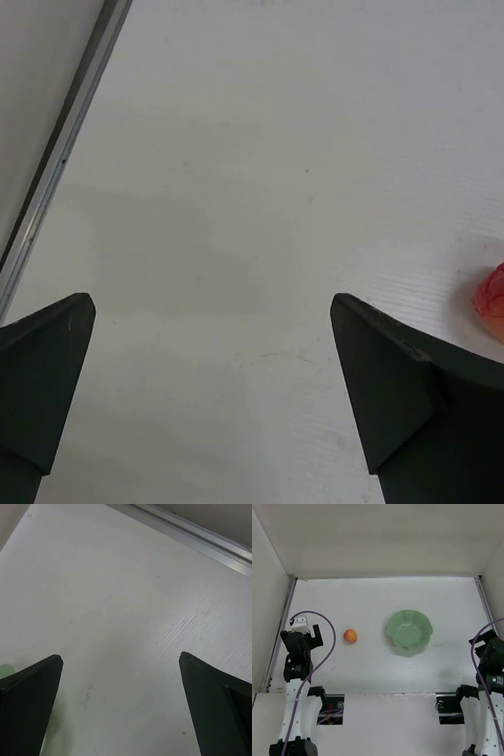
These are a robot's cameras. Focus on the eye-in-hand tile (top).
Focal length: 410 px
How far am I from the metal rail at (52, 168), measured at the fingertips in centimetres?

27.1 centimeters

